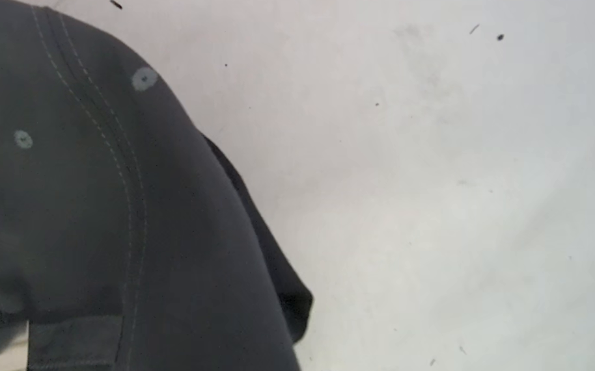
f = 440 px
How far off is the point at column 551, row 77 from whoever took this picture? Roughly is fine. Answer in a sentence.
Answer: It's 24 centimeters away.
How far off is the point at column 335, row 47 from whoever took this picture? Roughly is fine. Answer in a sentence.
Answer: It's 22 centimeters away.
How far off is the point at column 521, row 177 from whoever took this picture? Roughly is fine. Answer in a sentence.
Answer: It's 23 centimeters away.
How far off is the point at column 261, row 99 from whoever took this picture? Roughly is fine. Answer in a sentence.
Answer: It's 21 centimeters away.
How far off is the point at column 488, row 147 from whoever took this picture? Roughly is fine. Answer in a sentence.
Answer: It's 23 centimeters away.
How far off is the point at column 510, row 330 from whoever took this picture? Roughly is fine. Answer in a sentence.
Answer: It's 22 centimeters away.
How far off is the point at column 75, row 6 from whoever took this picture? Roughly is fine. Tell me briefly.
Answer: 19 centimeters or so.
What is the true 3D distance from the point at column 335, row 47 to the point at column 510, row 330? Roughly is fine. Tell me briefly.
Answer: ~13 centimeters
